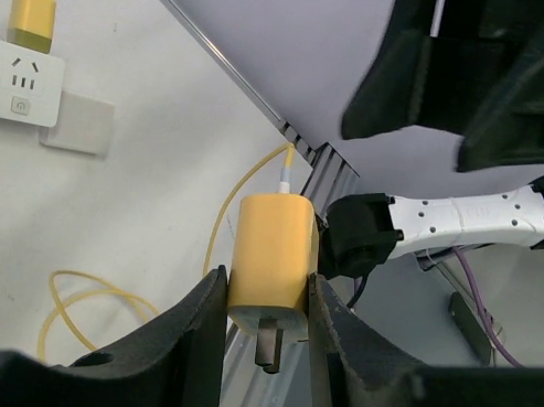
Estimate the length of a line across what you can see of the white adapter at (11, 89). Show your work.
Physical size ≈ 5.8 cm
Endpoints: (6, 118), (20, 46)
Apparent size = √((20 - 6)² + (118 - 46)²) = 73 px
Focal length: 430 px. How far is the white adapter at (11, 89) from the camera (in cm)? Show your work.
Distance from the camera = focal length · physical size / apparent size = 430 · 5.8 / 73 = 34.2 cm
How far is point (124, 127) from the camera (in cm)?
48.8
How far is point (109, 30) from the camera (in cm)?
53.6
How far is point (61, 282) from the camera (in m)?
0.371
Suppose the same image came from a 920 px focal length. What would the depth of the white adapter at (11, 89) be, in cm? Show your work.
Distance from the camera = focal length · physical size / apparent size = 920 · 5.8 / 73 = 73.1 cm
